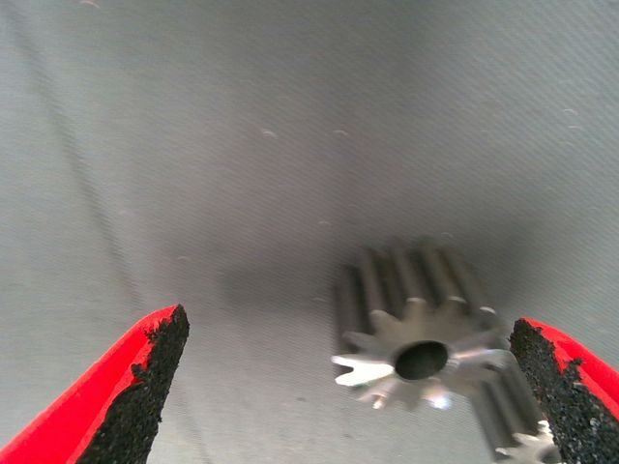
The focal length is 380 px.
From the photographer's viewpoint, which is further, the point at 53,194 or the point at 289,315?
the point at 289,315

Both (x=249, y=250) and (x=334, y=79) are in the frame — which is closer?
(x=334, y=79)

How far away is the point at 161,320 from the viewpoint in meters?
0.084

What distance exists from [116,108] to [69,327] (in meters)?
0.072

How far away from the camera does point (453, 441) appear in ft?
0.511

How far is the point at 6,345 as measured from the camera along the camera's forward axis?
0.116 m

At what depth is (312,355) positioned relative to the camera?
0.404 feet

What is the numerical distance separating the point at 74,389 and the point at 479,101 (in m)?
0.096

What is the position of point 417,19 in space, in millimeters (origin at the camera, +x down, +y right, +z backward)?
(-42, 20, -72)

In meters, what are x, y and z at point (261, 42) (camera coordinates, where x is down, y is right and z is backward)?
(-0.038, -0.011, -0.073)

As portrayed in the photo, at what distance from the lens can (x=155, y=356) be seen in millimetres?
78

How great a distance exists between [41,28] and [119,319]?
77mm

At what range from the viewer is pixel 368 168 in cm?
8.8

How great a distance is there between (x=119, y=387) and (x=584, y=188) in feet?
0.369

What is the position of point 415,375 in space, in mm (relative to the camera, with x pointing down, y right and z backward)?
(34, 24, -91)

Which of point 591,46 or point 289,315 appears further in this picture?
point 289,315

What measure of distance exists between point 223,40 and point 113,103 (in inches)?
1.07

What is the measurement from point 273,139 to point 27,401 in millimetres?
132

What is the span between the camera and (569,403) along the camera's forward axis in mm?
75

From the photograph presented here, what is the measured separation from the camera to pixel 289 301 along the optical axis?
11.0cm

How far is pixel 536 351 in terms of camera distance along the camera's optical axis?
3.46 inches
